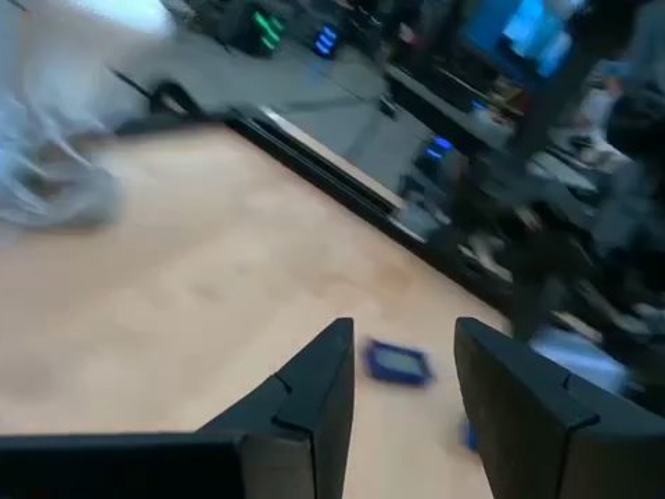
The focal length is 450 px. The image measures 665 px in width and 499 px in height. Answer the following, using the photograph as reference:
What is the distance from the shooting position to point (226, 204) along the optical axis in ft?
1.604

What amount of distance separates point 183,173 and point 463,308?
14.66 inches

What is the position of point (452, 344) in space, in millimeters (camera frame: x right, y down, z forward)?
(132, 104, 485)

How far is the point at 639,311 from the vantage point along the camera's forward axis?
0.286 meters

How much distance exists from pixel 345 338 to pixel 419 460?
0.939 feet

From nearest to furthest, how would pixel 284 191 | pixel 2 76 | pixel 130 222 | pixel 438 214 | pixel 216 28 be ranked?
pixel 2 76 → pixel 130 222 → pixel 284 191 → pixel 438 214 → pixel 216 28

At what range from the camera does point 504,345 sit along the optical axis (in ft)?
0.280

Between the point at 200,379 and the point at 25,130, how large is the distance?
0.207 metres

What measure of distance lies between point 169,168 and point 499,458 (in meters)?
0.477

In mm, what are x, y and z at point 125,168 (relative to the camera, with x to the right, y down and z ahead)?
(-201, -79, 451)

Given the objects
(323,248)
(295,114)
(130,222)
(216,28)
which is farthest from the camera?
(216,28)

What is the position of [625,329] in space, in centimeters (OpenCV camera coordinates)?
(20.0, 5.4, 29.1)

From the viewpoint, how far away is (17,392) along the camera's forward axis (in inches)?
9.51

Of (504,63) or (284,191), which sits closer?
(284,191)

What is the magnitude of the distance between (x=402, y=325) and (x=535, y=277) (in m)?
0.211

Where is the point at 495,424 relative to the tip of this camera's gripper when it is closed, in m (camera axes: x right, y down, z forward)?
(0.013, 0.012, -0.029)

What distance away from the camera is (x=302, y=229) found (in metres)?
0.528

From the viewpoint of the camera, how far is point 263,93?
3683 mm

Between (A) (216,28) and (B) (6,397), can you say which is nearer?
(B) (6,397)

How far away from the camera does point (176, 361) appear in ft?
0.994

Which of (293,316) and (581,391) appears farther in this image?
(293,316)

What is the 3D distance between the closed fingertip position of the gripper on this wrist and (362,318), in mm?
339

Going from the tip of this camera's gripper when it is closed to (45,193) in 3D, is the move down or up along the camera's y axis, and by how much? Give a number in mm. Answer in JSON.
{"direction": "up", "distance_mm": 61}

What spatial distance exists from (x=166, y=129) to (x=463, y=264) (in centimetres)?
42.4

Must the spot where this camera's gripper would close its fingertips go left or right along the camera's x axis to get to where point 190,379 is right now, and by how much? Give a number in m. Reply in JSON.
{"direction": "left", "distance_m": 0.109}

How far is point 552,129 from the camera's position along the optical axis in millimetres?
551

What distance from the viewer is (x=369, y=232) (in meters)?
0.610
